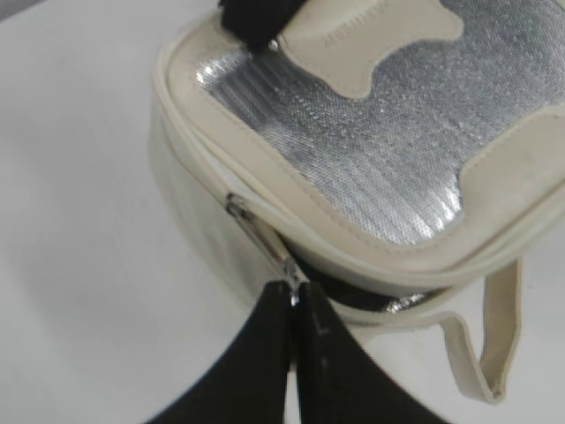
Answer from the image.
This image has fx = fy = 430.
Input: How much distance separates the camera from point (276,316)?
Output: 0.096 meters
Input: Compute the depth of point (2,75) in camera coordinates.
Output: 0.392 meters
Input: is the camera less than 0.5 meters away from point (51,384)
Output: Yes
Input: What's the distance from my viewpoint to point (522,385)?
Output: 0.246 meters
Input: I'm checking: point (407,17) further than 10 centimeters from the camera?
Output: Yes
